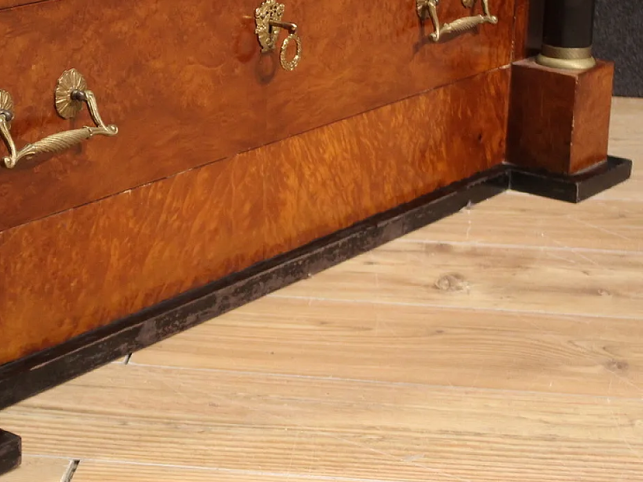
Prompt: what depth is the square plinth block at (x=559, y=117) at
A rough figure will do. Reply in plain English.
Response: From where the picture was taken, the square plinth block at (x=559, y=117) is about 331 cm away.

